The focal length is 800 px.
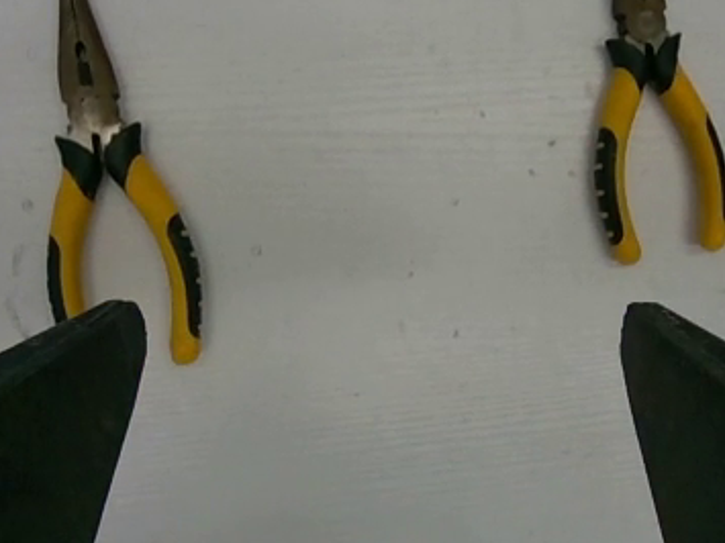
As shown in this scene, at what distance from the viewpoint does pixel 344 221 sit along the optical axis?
0.332 meters

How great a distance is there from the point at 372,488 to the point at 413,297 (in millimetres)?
82

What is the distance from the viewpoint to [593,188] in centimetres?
34.1

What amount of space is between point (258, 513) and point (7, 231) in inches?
5.95

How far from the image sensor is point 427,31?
1.088 feet

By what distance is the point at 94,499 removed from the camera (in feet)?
0.437

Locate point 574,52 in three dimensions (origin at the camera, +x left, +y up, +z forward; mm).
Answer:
(-92, 95, 337)

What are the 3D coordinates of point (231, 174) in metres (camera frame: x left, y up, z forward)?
(0.053, 0.040, 0.327)

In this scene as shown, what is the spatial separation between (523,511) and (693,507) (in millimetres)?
244

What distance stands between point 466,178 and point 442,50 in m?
0.055

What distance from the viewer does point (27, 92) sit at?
1.047 ft

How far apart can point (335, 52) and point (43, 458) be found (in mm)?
246

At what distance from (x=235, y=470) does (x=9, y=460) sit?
0.771 feet

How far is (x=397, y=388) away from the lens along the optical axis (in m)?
0.337

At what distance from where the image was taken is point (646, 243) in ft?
1.128

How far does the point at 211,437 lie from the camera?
1.088ft

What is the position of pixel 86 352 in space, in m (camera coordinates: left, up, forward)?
(0.043, -0.013, 0.128)

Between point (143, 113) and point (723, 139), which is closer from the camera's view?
point (143, 113)

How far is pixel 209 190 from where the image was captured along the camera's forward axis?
1.072 ft
